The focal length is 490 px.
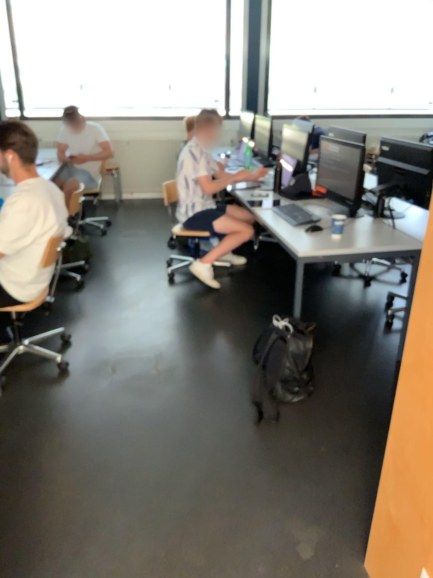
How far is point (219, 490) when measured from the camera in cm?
198

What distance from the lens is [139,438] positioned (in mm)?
2275

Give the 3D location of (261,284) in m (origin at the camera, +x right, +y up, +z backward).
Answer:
(0.38, -0.01, -3.99)

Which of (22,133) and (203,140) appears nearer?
(22,133)

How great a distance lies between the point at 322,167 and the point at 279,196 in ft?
1.94

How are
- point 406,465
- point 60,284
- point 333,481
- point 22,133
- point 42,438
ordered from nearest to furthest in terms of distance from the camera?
point 406,465, point 333,481, point 42,438, point 22,133, point 60,284

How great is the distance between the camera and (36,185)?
2467 mm

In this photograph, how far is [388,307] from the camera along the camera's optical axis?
3.58 meters

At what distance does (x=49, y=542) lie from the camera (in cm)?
176

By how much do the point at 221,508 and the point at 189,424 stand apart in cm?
53

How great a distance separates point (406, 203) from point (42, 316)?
8.08 ft

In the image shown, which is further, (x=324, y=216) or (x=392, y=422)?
(x=324, y=216)

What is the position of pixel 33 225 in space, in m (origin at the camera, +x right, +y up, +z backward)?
(-0.90, 0.28, -2.40)

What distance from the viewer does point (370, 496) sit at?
1.97 metres

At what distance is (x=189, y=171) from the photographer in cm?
385

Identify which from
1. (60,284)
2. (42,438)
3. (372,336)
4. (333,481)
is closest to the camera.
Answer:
(333,481)

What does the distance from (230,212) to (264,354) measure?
1775 mm

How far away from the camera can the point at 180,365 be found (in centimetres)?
286

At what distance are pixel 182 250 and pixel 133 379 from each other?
165 cm

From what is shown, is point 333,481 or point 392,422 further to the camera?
point 333,481

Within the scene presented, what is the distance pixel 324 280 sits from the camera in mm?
4102

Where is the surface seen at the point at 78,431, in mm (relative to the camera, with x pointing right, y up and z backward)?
(-648, -704, -2309)

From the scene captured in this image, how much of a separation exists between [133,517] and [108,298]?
209 centimetres
